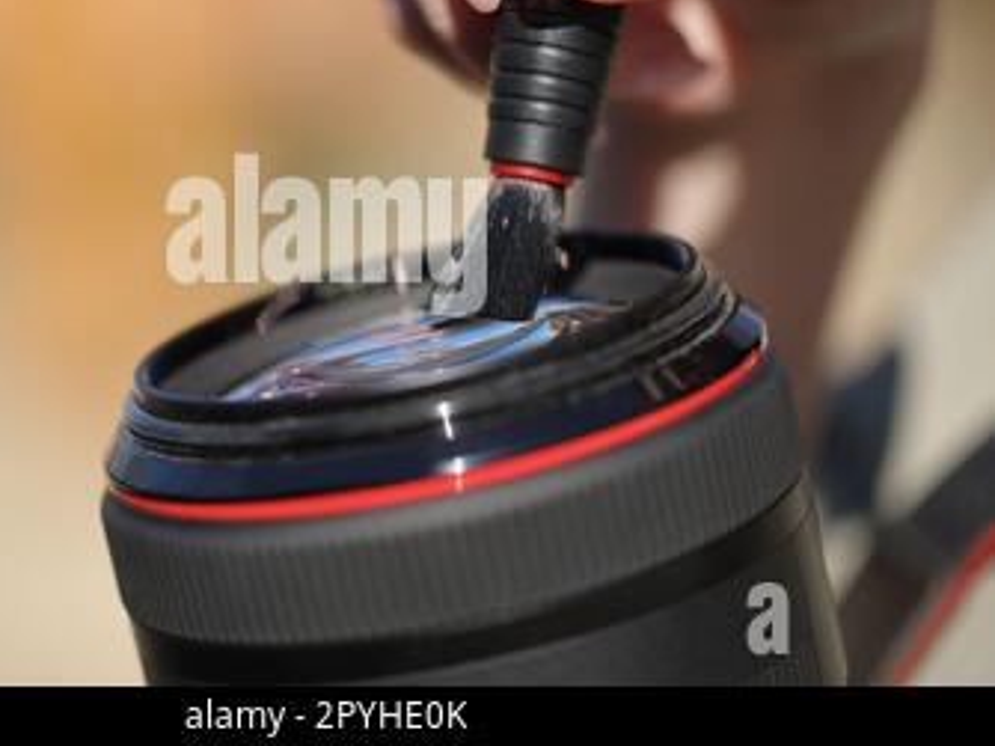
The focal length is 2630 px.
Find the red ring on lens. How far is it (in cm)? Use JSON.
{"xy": [452, 479], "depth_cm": 30.6}
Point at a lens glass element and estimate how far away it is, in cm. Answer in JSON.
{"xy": [411, 352], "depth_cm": 35.4}
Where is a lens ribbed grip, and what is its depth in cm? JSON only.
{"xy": [461, 539], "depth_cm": 30.5}
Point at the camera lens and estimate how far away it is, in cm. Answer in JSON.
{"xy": [473, 491], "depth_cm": 30.5}
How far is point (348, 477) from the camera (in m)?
0.308
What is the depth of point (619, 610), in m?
0.309
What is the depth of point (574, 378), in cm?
31.0
